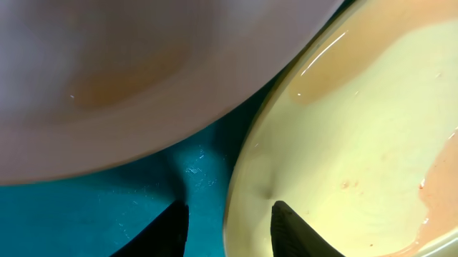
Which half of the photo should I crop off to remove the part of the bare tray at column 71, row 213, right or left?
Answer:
left
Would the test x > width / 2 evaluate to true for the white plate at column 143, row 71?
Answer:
no
